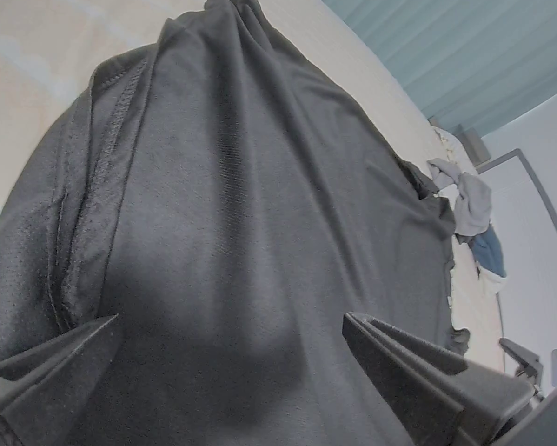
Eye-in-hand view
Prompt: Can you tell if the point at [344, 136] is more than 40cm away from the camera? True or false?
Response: False

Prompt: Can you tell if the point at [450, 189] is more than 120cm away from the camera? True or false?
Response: False

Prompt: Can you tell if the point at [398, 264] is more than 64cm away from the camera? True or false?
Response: False

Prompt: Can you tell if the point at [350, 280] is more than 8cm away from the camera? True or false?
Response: True

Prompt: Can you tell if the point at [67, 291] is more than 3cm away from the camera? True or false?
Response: True

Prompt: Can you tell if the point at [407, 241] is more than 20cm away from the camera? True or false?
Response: True

